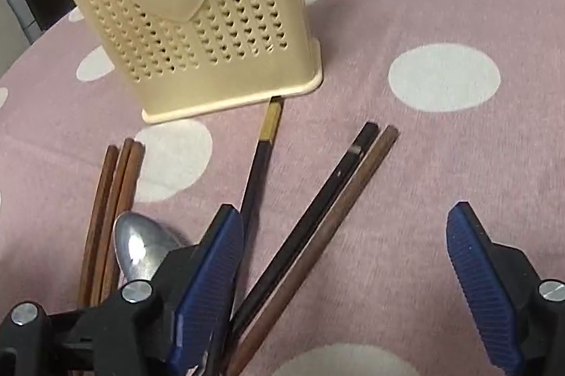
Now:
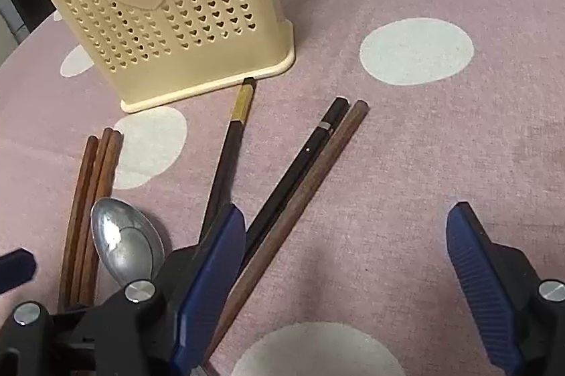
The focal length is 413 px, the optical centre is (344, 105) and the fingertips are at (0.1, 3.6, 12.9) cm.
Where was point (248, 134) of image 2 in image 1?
[276, 153]
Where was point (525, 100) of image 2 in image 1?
[550, 131]
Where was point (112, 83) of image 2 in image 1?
[133, 92]
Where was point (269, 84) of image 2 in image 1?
[297, 103]
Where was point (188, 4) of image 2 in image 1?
[220, 19]
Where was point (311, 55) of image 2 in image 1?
[339, 76]
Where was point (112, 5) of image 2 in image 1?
[141, 15]
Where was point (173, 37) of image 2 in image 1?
[202, 51]
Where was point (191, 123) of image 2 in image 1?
[216, 138]
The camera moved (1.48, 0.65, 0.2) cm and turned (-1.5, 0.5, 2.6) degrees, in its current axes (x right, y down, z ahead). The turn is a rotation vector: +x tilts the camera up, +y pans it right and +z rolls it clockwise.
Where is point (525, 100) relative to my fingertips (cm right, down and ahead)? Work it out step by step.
Match in image 1: (550, 131)
Lens distortion: too large to triangulate
Depth by eye ≈ 20.4 cm
Right of the camera ≈ 9.6 cm
Down from the camera ≈ -0.3 cm
From the fingertips = (right, down, depth) - fingertips = (9.6, -0.3, 20.4) - (0.1, 3.6, 12.9) = (9.5, -3.9, 7.5) cm
Between the fingers? no
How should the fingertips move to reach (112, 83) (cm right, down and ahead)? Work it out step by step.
Match in image 1: (133, 92)
Lens distortion: too large to triangulate
Depth by eye ≈ 25.1 cm
Right of the camera ≈ -15.9 cm
Down from the camera ≈ -1.5 cm
From the fingertips = (right, down, depth) - fingertips = (-15.9, -1.5, 25.1) - (0.1, 3.6, 12.9) = (-16.0, -5.1, 12.2) cm
Between the fingers? no
